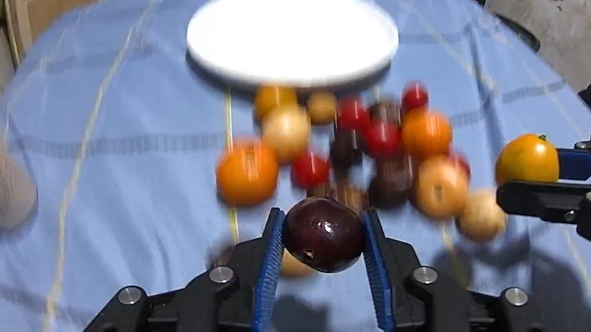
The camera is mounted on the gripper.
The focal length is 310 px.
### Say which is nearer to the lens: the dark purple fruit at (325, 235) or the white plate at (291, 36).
the dark purple fruit

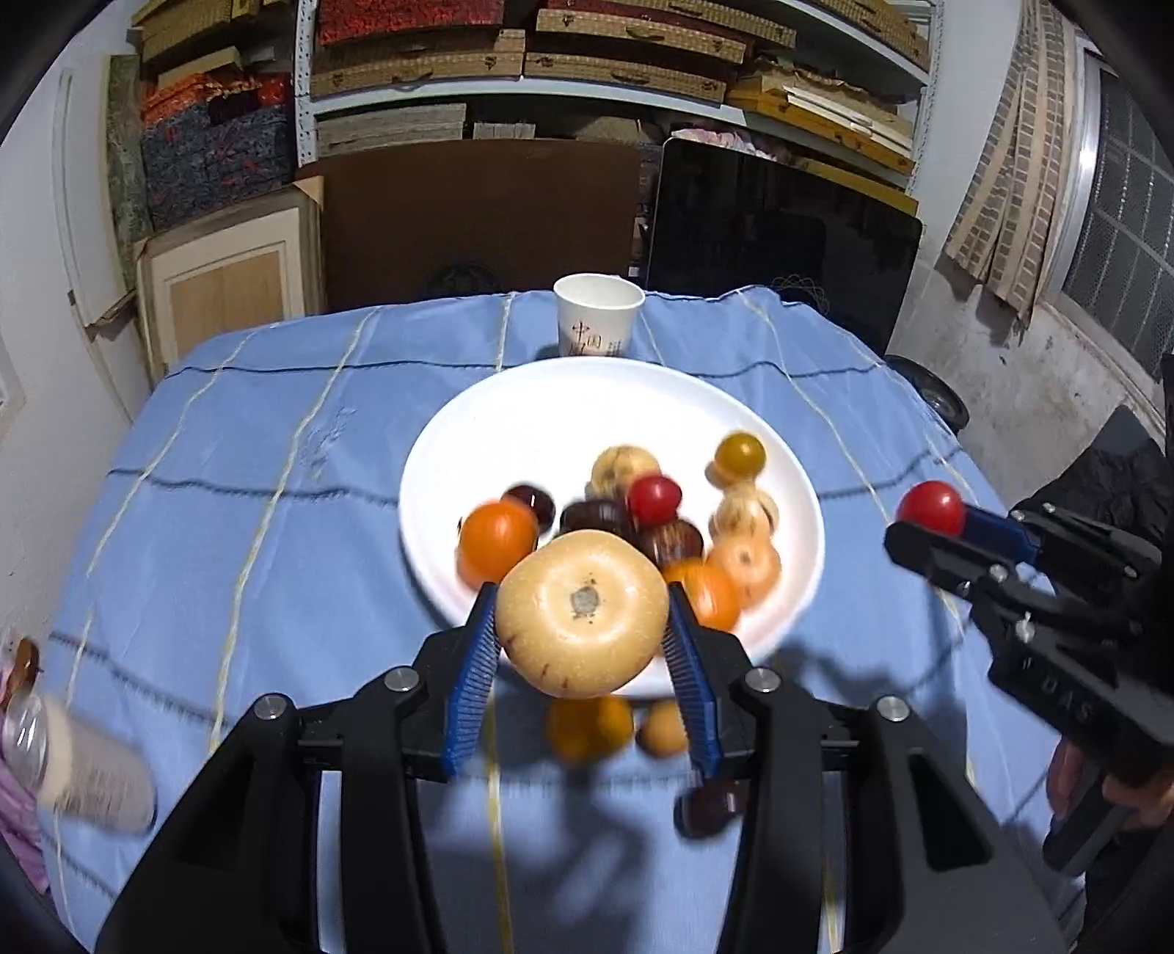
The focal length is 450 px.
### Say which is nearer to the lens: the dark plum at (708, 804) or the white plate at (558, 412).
the dark plum

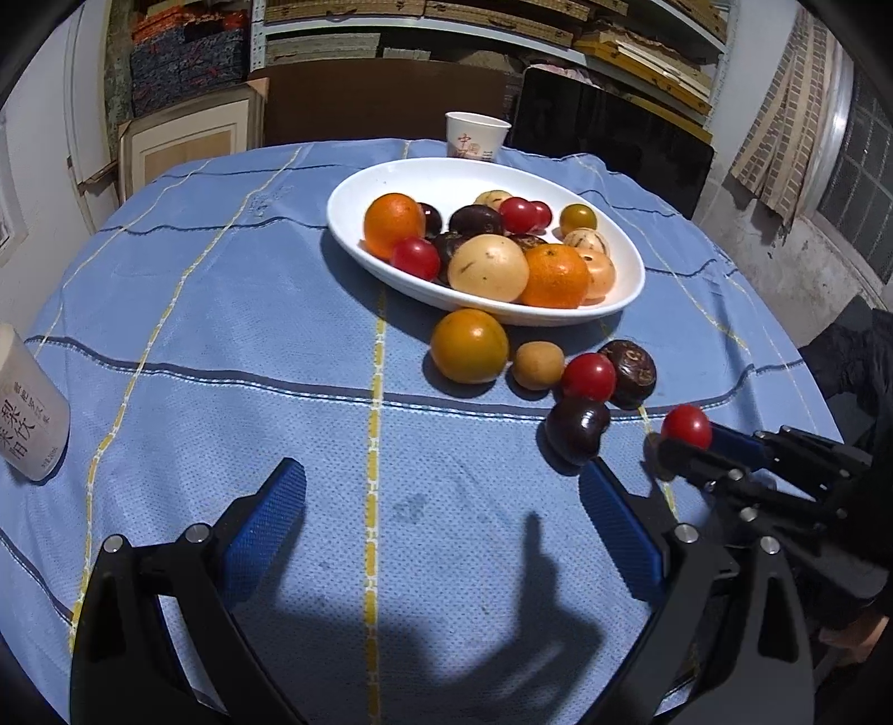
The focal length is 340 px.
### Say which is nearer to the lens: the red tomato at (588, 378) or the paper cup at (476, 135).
the red tomato

